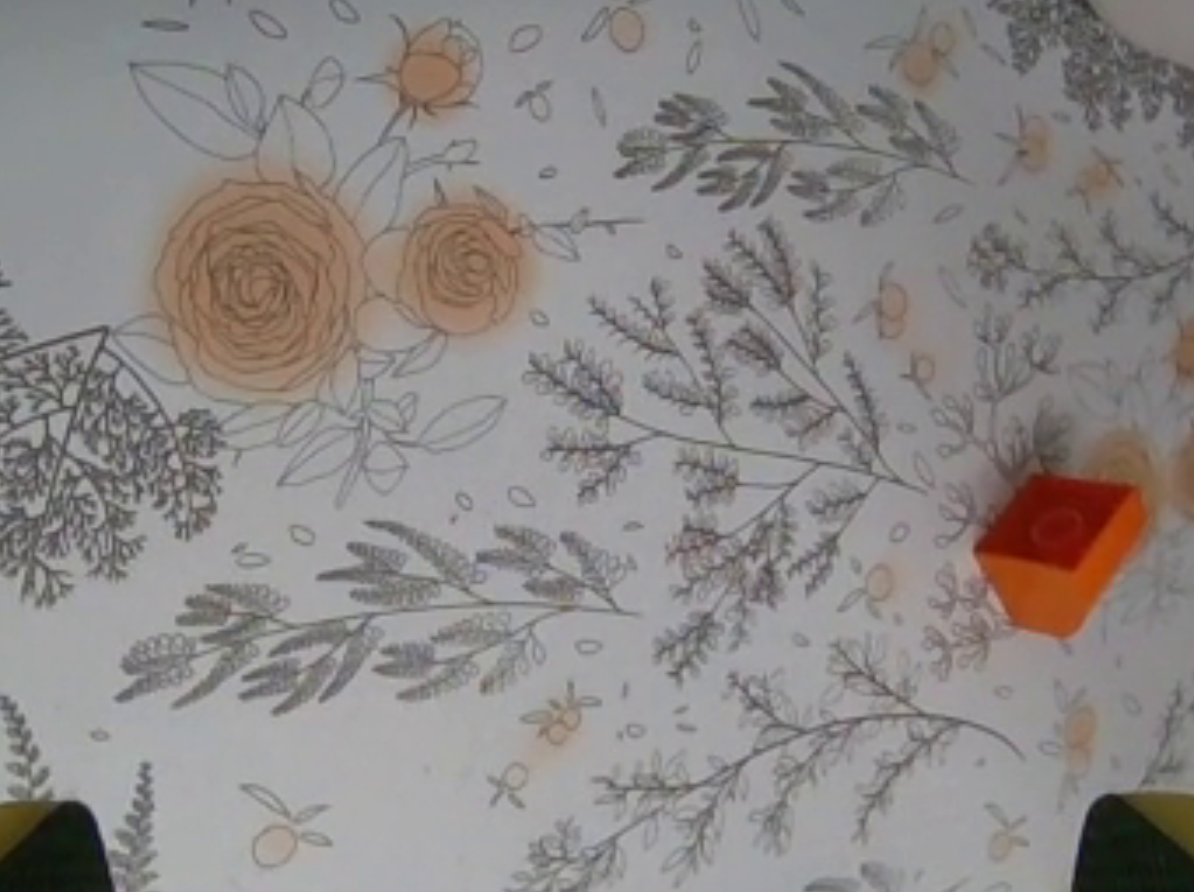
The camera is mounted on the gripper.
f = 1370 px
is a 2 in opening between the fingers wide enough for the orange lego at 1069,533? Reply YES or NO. YES
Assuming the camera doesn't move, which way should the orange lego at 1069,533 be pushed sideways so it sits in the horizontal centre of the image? left
